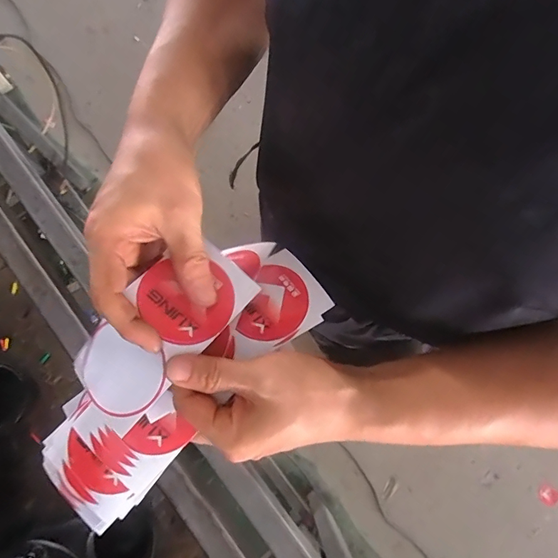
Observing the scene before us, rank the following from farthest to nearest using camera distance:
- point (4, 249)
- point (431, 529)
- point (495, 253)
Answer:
point (431, 529)
point (4, 249)
point (495, 253)

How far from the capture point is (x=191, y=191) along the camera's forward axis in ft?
0.989

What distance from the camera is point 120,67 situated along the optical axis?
1.784m

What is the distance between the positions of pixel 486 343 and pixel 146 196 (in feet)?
0.890

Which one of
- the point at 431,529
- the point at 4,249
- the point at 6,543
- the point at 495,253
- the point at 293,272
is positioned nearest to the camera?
the point at 495,253

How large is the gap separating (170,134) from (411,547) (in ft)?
4.774

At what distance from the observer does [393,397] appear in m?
0.295

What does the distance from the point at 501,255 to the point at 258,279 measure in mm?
185

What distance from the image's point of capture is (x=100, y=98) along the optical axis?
5.543 feet

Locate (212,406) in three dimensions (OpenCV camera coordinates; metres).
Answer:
(-0.045, 0.086, 0.288)

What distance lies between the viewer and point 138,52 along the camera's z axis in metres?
1.838

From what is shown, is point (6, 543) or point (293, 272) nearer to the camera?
point (293, 272)

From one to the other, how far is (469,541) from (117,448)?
4.725ft

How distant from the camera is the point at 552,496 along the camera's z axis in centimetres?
135.2

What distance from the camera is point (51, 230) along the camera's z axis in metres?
0.626

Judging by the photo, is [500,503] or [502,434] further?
[500,503]

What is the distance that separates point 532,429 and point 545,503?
1.386m

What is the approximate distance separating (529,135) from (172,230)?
0.697 ft

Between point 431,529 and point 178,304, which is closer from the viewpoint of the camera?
point 178,304

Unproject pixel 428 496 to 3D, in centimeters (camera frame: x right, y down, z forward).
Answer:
(47.2, 68.7, 134.8)

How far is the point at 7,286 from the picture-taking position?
0.622 m

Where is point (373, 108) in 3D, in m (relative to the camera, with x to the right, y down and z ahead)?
(0.051, -0.093, 0.231)

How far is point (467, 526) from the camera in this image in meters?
1.347
